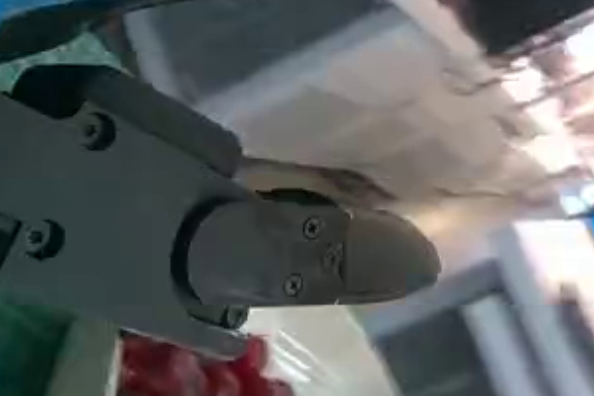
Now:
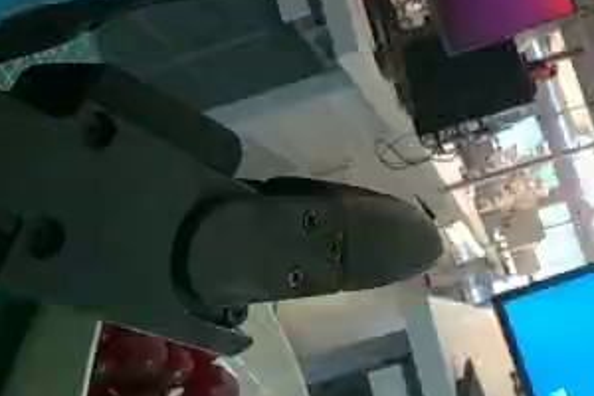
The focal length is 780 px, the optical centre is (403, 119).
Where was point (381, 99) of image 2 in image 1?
[440, 28]
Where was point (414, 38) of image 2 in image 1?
out of view
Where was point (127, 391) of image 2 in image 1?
out of view
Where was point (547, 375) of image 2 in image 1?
out of view
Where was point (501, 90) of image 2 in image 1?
out of view
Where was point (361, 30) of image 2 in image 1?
out of view
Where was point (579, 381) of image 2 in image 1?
out of view
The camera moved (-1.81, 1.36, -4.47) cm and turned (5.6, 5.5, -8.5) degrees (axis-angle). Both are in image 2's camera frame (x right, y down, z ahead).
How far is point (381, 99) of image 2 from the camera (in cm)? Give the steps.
In image 1: (440, 28)
Lens distortion: small
Corrected for the turn = (440, 28) rotated by (-5.6, -5.5, 8.5) degrees = (373, 105)
Parallax in x = 373 - 381 = -8 px, too small to triangulate
Depth by eye ≈ 184.1 cm
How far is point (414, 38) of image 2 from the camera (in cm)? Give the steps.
In image 1: out of view, so can't triangulate
Depth by eye ≈ 228.3 cm
